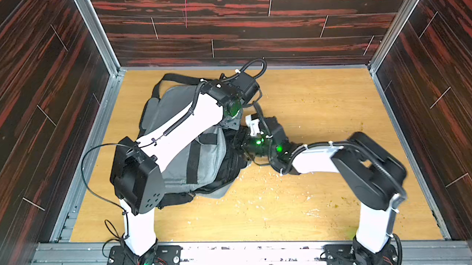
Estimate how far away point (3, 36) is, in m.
0.658
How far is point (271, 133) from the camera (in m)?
0.725
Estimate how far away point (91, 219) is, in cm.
82.9
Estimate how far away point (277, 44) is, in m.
1.151
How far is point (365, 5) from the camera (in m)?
1.012
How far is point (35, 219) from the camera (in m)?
0.765
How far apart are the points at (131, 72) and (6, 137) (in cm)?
60.6
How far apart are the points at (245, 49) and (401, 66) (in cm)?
62.2
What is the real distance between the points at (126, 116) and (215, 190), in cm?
49.1
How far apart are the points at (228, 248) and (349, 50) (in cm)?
92.2
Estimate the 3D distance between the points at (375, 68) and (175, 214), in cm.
105.3
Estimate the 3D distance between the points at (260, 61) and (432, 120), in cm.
63.8
